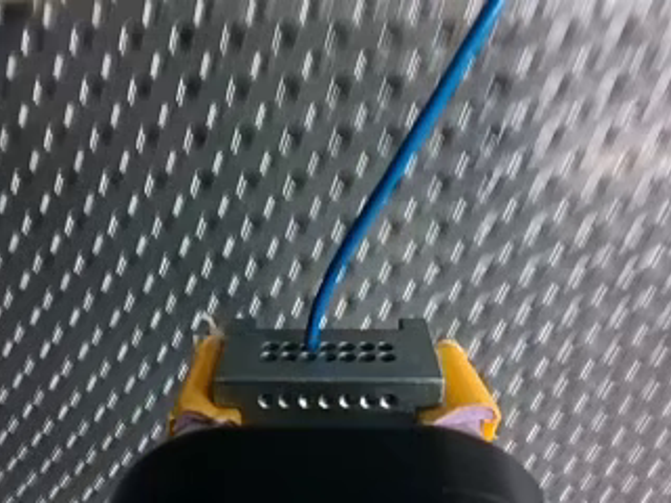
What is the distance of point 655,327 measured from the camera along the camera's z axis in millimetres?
280

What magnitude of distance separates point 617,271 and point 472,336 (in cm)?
6.7

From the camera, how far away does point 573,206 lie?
0.850 ft

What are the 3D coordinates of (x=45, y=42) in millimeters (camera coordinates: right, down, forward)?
(-114, -82, 248)

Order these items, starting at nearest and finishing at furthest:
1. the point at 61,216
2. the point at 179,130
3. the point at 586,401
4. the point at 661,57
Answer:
the point at 661,57
the point at 179,130
the point at 61,216
the point at 586,401

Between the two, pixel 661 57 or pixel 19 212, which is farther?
pixel 19 212

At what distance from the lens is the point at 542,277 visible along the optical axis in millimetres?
274

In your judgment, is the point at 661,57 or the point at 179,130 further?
the point at 179,130

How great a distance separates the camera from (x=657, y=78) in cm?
23.6

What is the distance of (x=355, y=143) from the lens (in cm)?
25.5

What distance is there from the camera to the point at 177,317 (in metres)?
0.30

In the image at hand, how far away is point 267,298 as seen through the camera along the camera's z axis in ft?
0.95

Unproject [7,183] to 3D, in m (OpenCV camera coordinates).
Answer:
(-0.144, -0.030, 0.275)

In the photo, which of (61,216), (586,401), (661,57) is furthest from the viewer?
(586,401)

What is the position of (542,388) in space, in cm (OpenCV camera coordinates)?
(9.7, 6.5, 29.9)

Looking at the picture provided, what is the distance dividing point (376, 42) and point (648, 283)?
15.2 cm

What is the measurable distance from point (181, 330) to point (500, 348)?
0.15 meters

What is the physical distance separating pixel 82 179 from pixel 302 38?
0.370ft

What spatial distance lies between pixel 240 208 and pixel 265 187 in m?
0.01

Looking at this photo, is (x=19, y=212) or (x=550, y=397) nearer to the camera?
(x=19, y=212)

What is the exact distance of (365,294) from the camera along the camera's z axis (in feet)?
0.93

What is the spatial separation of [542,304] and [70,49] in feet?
0.73

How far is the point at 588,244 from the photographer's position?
266mm
